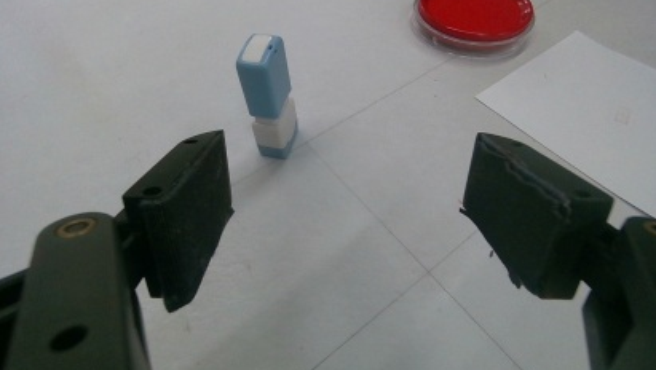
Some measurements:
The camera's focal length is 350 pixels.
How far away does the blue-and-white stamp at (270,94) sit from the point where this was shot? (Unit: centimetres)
14.9 cm
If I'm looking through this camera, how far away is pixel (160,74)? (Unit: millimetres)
223 mm
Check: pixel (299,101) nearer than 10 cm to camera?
no
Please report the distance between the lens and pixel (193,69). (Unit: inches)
8.9 in
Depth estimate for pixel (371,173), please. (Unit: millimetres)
178 mm
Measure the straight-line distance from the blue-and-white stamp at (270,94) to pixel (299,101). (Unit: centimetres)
6.0 cm
